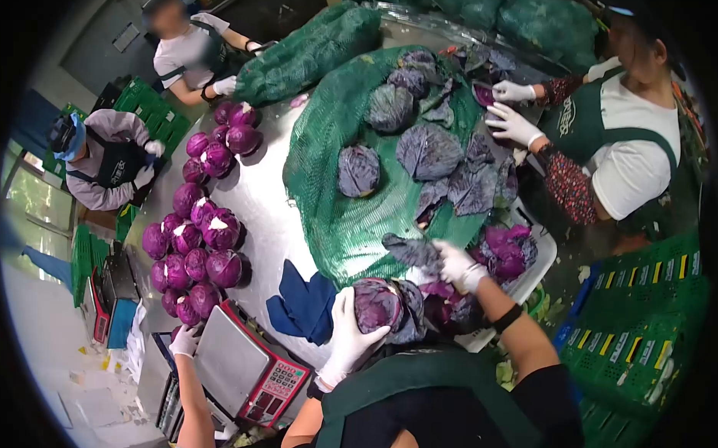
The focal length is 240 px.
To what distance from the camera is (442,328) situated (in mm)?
841

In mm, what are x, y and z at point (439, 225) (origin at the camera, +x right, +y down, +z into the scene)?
(199, 5, 557)

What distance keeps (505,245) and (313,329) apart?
757mm

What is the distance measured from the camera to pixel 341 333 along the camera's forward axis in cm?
42.3

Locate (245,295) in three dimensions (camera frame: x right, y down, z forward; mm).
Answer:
(-348, 220, 639)

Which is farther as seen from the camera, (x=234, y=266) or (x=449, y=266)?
(x=234, y=266)

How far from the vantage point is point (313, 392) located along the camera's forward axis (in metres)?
0.356

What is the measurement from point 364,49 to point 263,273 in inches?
34.62

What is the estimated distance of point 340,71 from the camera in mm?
611

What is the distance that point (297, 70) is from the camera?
2.351ft

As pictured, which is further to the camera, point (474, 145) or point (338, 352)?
point (474, 145)

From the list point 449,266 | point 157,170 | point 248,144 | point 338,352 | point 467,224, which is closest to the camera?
point 338,352

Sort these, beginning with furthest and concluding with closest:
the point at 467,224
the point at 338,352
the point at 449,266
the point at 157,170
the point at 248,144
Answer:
the point at 157,170 → the point at 248,144 → the point at 467,224 → the point at 449,266 → the point at 338,352

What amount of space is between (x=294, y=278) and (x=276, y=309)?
100 mm

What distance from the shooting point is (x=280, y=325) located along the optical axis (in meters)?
0.558

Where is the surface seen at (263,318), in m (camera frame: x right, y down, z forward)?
(-0.275, 0.275, 0.602)

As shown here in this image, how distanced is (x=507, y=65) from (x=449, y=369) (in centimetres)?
106.0

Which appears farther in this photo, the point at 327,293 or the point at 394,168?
the point at 394,168

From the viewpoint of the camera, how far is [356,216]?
2.050 feet

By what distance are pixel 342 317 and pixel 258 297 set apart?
1.061 ft

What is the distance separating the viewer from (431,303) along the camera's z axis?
3.092 ft

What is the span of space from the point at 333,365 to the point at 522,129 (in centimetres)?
71.0

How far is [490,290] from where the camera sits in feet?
1.220
